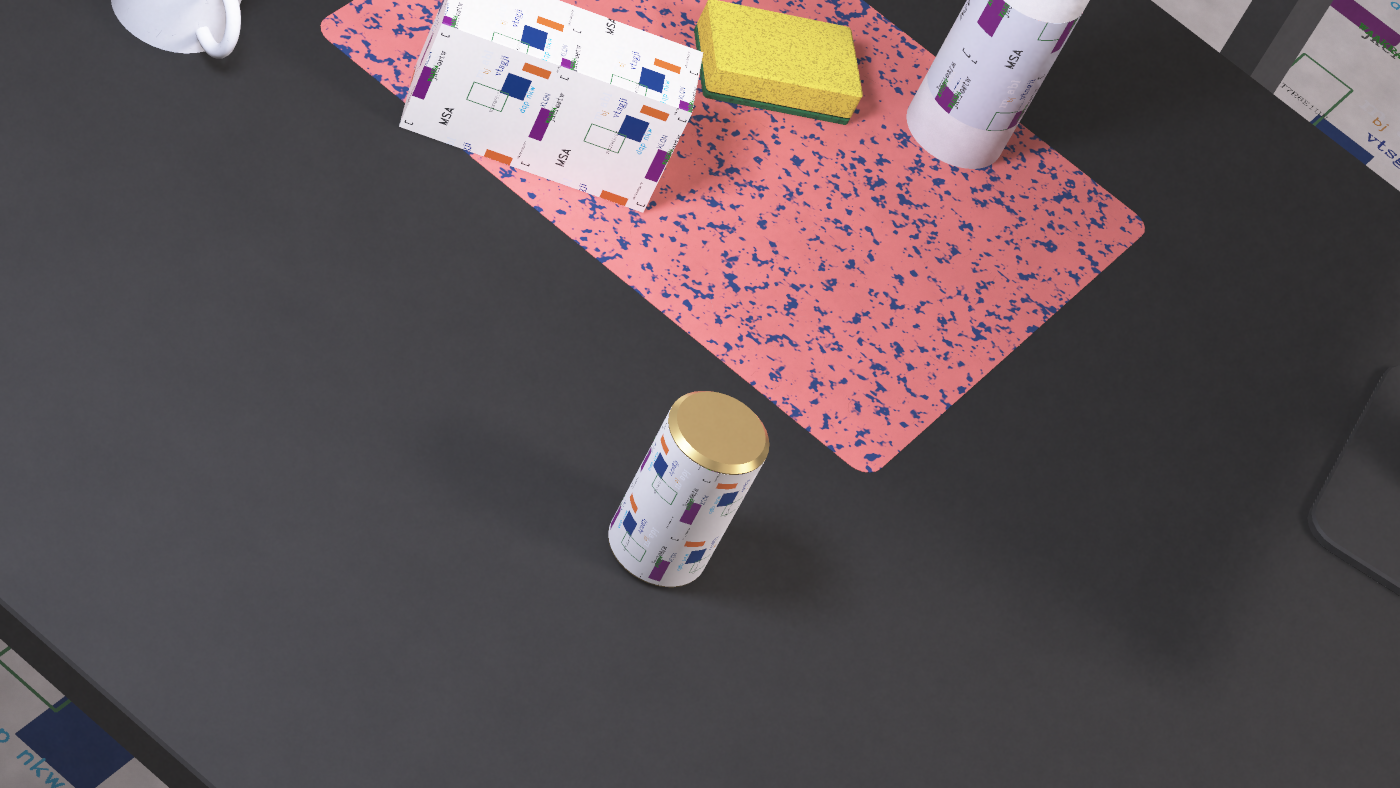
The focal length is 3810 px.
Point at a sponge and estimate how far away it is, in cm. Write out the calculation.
Pixel: (778, 62)
Edge pixels: (696, 46), (859, 78)
Size in the image = sqrt((859 - 696)^2 + (78 - 46)^2) = 166 px
True size: about 12.0 cm
Distance = focal length * true size / size in the image = 3810 * 12.0 / 166 = 275.4 cm
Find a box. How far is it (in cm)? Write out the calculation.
Pixel: (555, 93)
Edge pixels: (424, 44), (680, 134)
Size in the image = sqrt((680 - 424)^2 + (134 - 44)^2) = 271 px
True size: about 18.3 cm
Distance = focal length * true size / size in the image = 3810 * 18.3 / 271 = 257.3 cm
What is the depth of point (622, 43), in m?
2.571
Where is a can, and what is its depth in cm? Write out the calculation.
Pixel: (688, 488)
Edge pixels: (638, 577), (736, 400)
Size in the image = sqrt((736 - 638)^2 + (577 - 400)^2) = 202 px
True size: about 13.2 cm
Distance = focal length * true size / size in the image = 3810 * 13.2 / 202 = 249.0 cm
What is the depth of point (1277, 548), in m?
2.622
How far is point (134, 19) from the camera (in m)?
2.552
